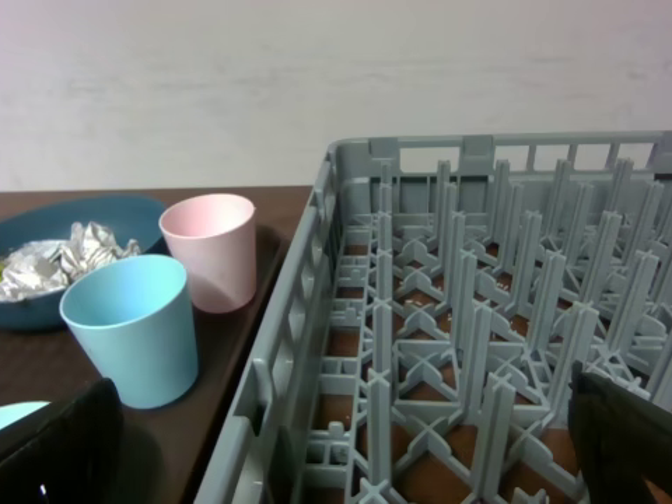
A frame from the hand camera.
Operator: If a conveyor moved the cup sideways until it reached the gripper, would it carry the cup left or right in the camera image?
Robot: right
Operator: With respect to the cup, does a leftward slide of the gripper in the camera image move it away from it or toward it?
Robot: toward it
